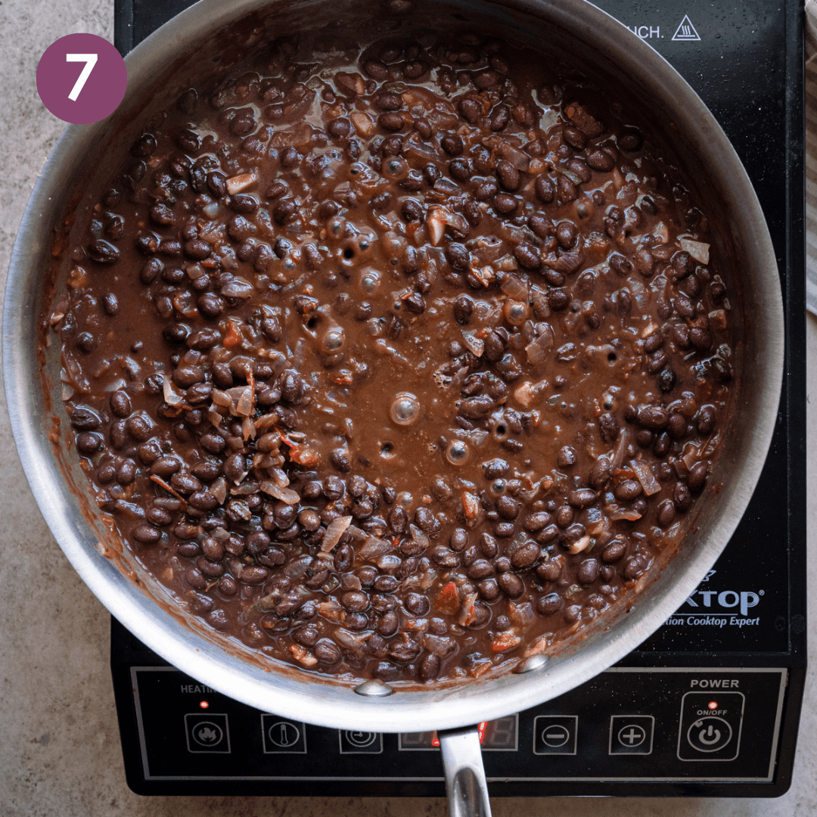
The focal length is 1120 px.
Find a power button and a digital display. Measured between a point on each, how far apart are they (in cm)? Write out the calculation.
Power button: at (710, 725), depth ≈ 46.9 cm
Digital display: at (488, 737), depth ≈ 47.1 cm
Offset in the image plane ≈ 9.3 cm
Depth offset = 47.1 − 46.9 = 0.2 cm
Distance = √(offset in the image plane² + depth offset²) = √(9.3² + 0.2²) = 9.3 cm
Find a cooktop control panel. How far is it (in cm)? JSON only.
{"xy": [511, 744], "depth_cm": 47.2}
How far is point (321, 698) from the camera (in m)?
0.43
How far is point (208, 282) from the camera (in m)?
0.43
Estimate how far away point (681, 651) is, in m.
0.46
